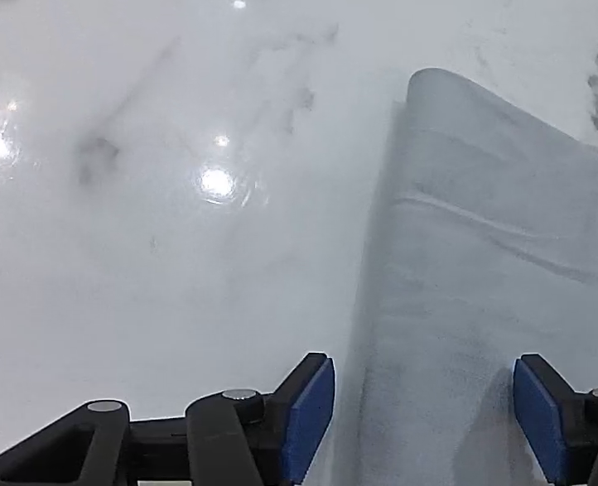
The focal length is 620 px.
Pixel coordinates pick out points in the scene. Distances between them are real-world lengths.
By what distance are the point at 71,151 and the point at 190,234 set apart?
4.7 cm

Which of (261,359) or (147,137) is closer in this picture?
(261,359)

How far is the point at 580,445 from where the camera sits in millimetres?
93

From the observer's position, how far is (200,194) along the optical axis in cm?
18.8

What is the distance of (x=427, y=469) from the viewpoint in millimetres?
152

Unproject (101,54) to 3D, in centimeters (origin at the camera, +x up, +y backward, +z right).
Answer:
(6.5, -20.4, -7.2)

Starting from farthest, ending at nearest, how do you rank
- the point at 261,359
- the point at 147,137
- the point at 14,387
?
the point at 147,137 → the point at 261,359 → the point at 14,387

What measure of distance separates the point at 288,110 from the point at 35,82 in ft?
0.296

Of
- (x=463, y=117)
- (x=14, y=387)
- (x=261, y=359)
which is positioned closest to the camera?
(x=14, y=387)

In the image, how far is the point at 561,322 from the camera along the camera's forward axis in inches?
7.30

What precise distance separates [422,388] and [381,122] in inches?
4.08

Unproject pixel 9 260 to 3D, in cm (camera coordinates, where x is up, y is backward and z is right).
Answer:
(-0.5, -16.0, -8.2)

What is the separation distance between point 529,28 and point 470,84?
0.085 m

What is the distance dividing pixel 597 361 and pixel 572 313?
0.72 inches

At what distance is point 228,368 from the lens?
164 millimetres

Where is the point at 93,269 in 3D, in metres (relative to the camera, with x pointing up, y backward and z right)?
(-0.008, -0.167, -0.058)

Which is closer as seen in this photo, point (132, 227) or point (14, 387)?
point (14, 387)

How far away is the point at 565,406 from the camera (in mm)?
103

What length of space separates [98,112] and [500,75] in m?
0.174

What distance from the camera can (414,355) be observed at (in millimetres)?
168

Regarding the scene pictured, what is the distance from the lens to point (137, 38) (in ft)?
0.694

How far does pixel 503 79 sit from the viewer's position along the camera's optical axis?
0.855 ft

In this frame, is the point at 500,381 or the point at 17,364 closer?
the point at 17,364
